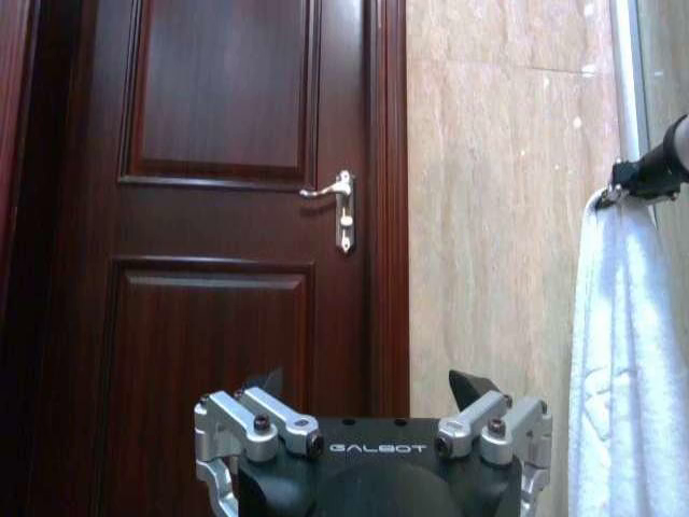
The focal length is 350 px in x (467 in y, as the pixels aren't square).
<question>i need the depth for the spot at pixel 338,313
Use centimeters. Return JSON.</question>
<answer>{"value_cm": 77.3}</answer>
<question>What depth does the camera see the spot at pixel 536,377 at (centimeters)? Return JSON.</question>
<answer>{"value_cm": 70.0}</answer>
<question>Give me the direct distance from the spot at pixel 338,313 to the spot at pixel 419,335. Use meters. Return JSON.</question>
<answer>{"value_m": 0.183}</answer>
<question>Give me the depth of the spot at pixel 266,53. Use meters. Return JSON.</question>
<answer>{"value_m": 0.827}</answer>
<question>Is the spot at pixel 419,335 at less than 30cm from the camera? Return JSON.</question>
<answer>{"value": false}</answer>
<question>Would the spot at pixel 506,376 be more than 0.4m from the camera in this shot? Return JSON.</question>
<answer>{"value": true}</answer>
